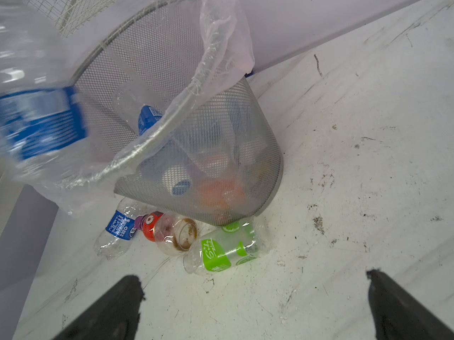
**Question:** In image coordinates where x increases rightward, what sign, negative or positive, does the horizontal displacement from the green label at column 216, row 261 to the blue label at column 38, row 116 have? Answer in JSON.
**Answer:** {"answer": "negative"}

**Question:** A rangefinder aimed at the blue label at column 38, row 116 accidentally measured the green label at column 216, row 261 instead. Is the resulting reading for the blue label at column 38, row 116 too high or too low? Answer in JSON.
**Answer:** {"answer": "too high"}

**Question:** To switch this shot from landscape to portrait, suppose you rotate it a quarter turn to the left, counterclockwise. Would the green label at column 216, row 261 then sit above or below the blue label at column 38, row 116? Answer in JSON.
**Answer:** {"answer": "above"}

